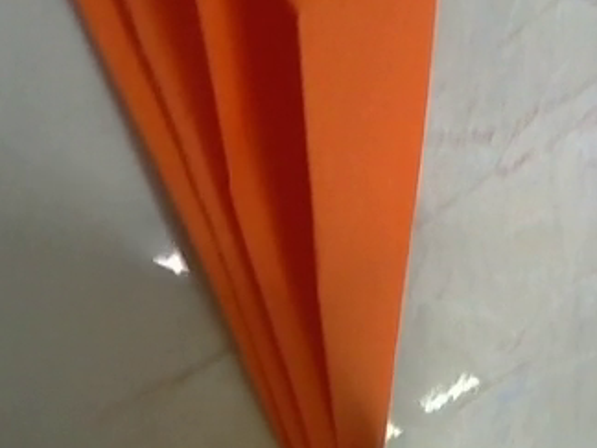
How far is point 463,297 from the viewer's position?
0.10m

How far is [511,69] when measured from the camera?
0.294ft

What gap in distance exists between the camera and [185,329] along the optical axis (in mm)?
70

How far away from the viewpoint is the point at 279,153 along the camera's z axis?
0.225 feet

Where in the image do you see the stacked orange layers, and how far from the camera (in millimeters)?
[341, 59], 70 millimeters

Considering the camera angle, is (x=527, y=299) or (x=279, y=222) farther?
(x=527, y=299)

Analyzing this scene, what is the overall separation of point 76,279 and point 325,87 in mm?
28

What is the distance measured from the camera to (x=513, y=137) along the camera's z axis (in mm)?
94

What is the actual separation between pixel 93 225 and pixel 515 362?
0.07 m

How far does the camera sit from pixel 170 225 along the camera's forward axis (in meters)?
0.07

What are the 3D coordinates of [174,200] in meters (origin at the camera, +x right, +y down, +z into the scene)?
(-0.011, -0.002, 0.065)

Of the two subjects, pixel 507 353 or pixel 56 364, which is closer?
pixel 56 364

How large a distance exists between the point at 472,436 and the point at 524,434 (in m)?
0.01

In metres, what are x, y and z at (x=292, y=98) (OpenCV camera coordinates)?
(0.000, -0.012, 0.068)

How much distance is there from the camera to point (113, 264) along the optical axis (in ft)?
0.21

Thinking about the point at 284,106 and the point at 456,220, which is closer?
the point at 284,106

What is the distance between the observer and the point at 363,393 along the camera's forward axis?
85 mm
